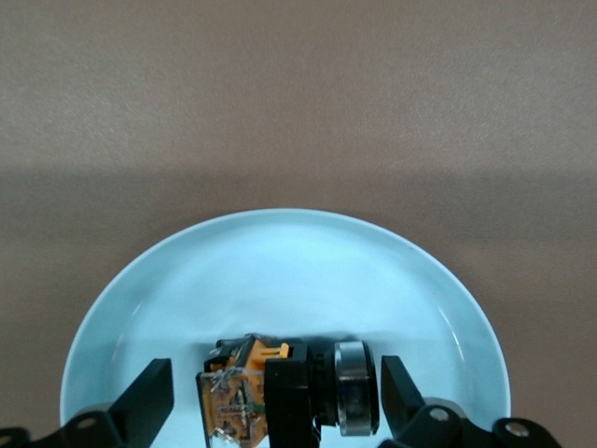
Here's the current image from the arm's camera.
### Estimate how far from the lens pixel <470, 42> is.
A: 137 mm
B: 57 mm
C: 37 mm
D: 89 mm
A

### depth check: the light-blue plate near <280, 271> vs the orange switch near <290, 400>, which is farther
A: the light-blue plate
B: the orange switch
A

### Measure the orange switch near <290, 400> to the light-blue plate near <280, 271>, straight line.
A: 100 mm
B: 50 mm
B

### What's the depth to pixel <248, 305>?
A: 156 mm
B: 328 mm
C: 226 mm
A

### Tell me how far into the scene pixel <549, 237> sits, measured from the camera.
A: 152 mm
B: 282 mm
A

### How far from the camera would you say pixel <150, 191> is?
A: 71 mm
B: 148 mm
B

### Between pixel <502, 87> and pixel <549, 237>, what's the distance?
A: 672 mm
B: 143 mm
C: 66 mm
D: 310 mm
C

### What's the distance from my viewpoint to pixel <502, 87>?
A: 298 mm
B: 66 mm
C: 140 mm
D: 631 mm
C

